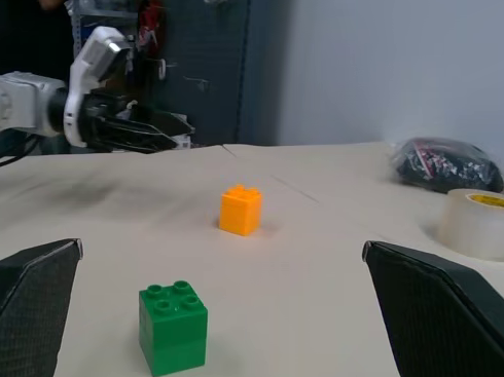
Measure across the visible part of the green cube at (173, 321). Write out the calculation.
Real size ≈ 4.9 cm
Opposite edges: (173, 284), (173, 372)
Apparent size = 372 - 284 = 88 px
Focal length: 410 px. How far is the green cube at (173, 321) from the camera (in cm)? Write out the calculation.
Depth = focal length × real size / apparent size = 410 × 4.9 / 88 = 22.8 cm
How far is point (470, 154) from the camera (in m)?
0.60
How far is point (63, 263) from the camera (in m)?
0.09
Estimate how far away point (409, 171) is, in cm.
60.2
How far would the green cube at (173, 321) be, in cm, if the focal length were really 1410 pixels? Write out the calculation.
Depth = focal length × real size / apparent size = 1410 × 4.9 / 88 = 78.5 cm
